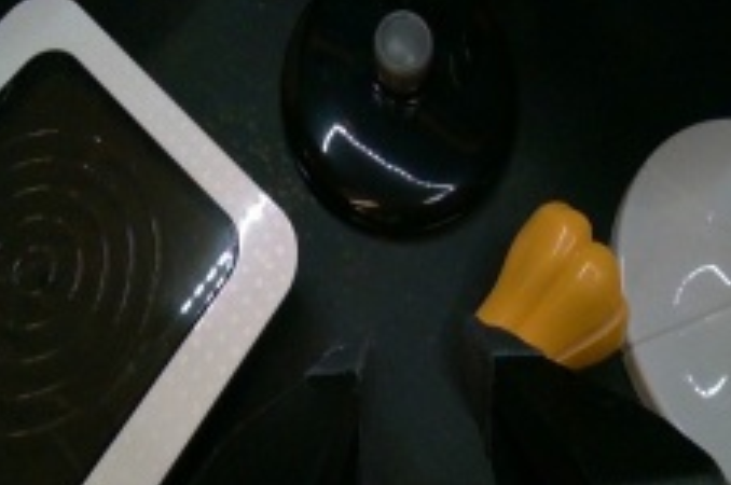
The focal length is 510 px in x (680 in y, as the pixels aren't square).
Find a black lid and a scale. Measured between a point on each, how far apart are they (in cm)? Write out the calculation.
Black lid: at (402, 101), depth ~ 22.5 cm
Scale: at (95, 231), depth ~ 18.8 cm
Difference in the image plane ~ 12.4 cm
Depth difference = 22.5 - 18.8 = 3.7 cm
Total distance = sqrt(difference in the image plane**2 + depth difference**2) = sqrt(12.4**2 + 3.7**2) = 12.9 cm
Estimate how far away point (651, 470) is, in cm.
7.4
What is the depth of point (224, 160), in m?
0.20
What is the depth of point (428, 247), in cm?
22.6
